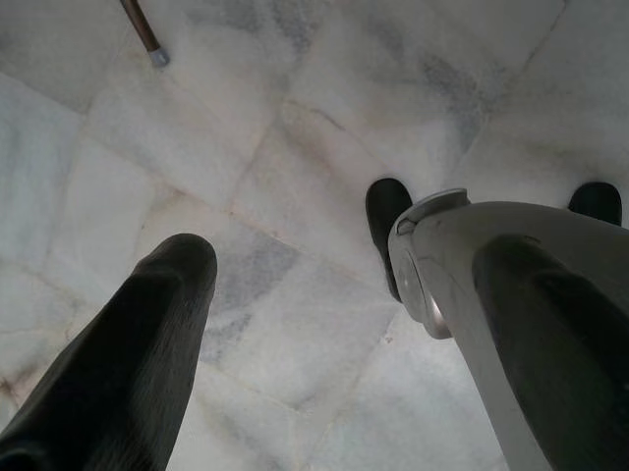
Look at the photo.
Depth reading at the surface at (286, 116)? A rough figure will do.

Roughly 580 mm.

distance from camera to the surface at (528, 183)? A rough figure will do.

Roughly 564 mm.

Give the depth of the surface at (534, 174) relative to the camera. A rough figure will do.

Roughly 562 mm.

Tell me how far into the scene the surface at (156, 232) sits, measured from the camera. A rough figure will do.

Roughly 622 mm.

How far is the surface at (534, 174) away from the surface at (22, 379)? A rough figure will do.

Roughly 897 mm.

From the camera, how far is the surface at (76, 37)? A rough figure will do.

Roughly 591 mm.

